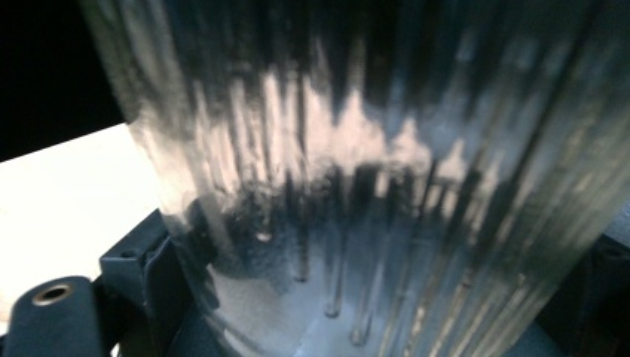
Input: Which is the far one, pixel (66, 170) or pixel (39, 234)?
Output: Pixel (66, 170)
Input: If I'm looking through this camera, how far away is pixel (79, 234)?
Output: 0.261 metres
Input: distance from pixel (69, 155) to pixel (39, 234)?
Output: 0.117 metres
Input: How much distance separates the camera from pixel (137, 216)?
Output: 0.277 metres
